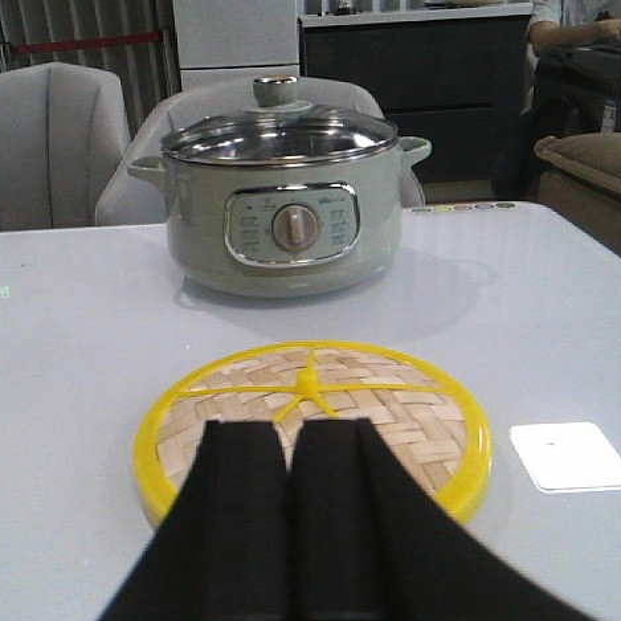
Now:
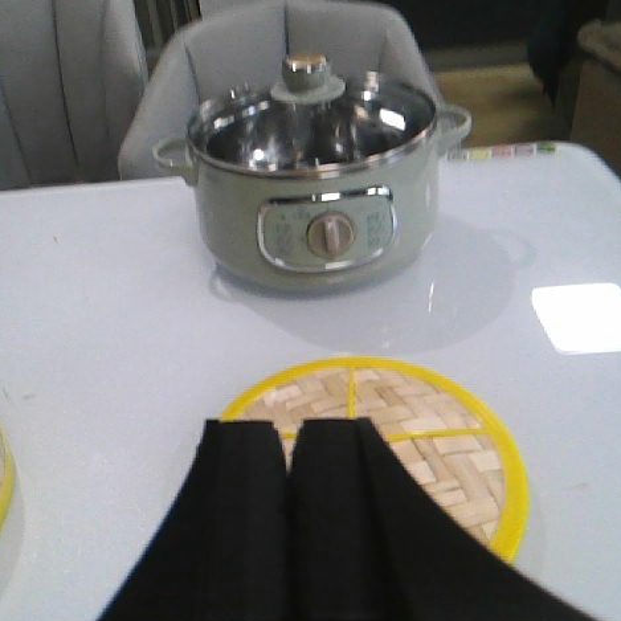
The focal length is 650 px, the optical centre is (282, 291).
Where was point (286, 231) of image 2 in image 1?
[252, 223]
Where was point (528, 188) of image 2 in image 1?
[489, 229]
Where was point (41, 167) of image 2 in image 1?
hidden
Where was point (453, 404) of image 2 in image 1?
[415, 371]
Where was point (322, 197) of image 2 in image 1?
[287, 187]
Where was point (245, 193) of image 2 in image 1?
[213, 187]
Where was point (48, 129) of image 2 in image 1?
[30, 214]
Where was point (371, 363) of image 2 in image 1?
[333, 343]
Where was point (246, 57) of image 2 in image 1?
hidden
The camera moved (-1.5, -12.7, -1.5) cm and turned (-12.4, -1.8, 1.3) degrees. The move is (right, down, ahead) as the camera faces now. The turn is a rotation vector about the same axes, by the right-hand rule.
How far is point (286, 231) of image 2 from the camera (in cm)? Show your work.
In image 1: (252, 223)
Lens distortion: small
With the camera's turn undone = (252, 223) rotated by (12.4, 1.8, -1.3) degrees = (268, 76)
Parallax in y = 76 − 231 = -155 px
Pixels from centre = 76 − 291 = -215 px
Depth = (focal length × move down − pixels from centre × move ahead) / parallax = (650 × (-12.7) − (-215) × (-1.5)) / (-155) = (-8255 − 322.5) / (-155) = -8577.5 / (-155) = 55.3 cm
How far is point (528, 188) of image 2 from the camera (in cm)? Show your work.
In image 1: (489, 229)
Lens distortion: small
With the camera's turn undone = (489, 229) rotated by (12.4, 1.8, -1.3) degrees = (519, 75)
Parallax in y = 75 − 188 = -113 px
Pixels from centre = 75 − 291 = -216 px
Depth = (focal length × move down − pixels from centre × move ahead) / parallax = (650 × (-12.7) − (-216) × (-1.5)) / (-113) = (-8255 − 324) / (-113) = -8579 / (-113) = 75.9 cm
